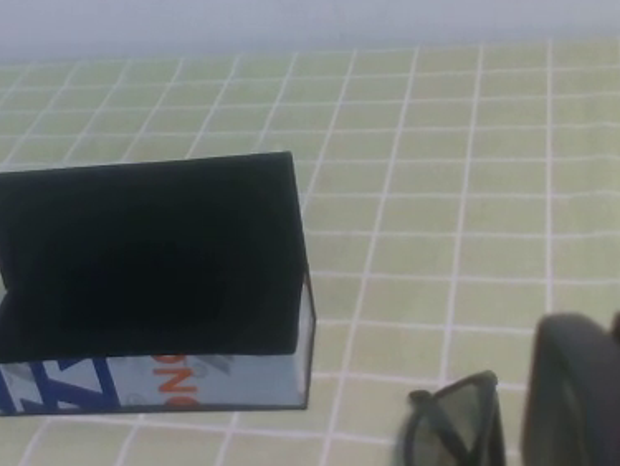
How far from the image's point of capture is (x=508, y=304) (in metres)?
0.538

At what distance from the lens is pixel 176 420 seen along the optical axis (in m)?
0.489

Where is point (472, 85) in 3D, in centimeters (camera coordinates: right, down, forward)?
(11.7, -10.8, 74.0)

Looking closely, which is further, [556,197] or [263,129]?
[263,129]

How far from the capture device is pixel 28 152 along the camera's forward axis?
731 millimetres

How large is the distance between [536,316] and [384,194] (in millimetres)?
145

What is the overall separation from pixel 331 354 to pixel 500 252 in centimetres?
12.1

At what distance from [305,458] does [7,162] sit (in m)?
0.372

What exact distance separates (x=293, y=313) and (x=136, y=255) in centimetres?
8.3

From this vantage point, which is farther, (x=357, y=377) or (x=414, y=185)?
(x=414, y=185)

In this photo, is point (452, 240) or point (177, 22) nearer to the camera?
point (452, 240)

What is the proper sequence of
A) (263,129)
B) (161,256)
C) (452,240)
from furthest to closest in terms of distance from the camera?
(263,129) > (452,240) > (161,256)

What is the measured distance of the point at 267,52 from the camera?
2.684 ft

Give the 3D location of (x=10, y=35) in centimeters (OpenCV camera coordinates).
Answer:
(-26.0, -17.2, 85.3)

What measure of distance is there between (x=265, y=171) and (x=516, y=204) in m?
0.198

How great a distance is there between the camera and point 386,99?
73.7cm

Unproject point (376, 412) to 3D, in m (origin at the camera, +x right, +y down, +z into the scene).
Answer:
(0.031, 0.086, 0.485)

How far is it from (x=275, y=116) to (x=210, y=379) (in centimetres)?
29.8

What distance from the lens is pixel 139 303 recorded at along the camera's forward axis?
1.648 ft

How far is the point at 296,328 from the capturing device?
0.484 meters

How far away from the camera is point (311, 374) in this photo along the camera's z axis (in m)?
0.512

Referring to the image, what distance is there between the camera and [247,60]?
82.2 centimetres

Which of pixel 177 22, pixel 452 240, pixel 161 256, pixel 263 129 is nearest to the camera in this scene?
pixel 161 256
